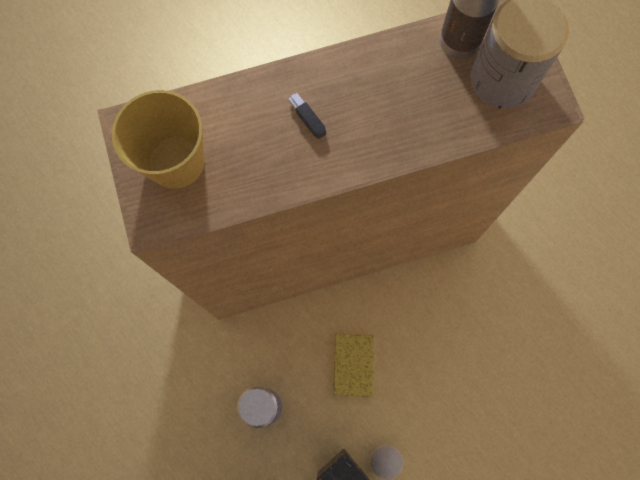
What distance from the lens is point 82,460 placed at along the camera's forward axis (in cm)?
115.5

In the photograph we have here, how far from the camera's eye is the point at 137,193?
0.705 m

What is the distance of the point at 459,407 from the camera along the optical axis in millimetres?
1169

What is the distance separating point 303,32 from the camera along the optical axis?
1.362 meters

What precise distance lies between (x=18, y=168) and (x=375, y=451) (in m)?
0.882

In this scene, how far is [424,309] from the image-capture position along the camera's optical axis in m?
1.213

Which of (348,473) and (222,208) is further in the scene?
(348,473)

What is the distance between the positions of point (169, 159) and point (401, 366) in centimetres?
65.6

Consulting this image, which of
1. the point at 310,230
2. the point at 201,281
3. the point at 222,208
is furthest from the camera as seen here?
the point at 201,281

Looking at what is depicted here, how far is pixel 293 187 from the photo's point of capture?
70.4 centimetres

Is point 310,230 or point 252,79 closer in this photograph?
point 252,79

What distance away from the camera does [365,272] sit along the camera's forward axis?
120.1cm

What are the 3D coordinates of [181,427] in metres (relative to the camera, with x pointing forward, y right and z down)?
(1.167, -0.250, 0.338)

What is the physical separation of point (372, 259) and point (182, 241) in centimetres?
47.3

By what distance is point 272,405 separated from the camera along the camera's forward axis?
1056 millimetres

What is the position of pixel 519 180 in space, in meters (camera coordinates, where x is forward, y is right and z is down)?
(0.885, 0.273, -0.081)

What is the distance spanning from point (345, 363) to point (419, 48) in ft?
2.009
